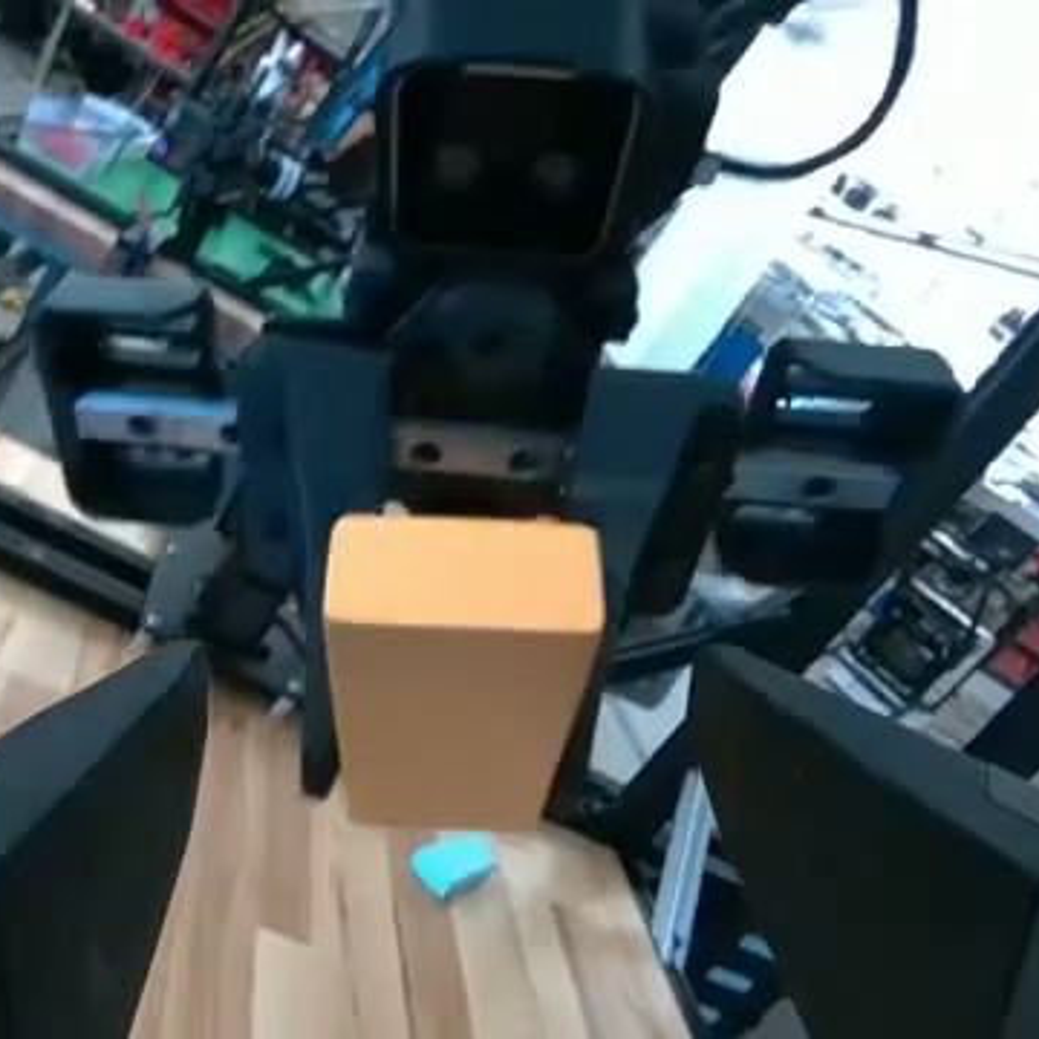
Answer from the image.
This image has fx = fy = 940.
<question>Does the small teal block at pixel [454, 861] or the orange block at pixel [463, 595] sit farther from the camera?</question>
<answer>The small teal block</answer>
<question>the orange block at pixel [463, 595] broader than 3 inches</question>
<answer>No</answer>
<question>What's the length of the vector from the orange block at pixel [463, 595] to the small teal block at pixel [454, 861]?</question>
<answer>Around 0.526 metres</answer>
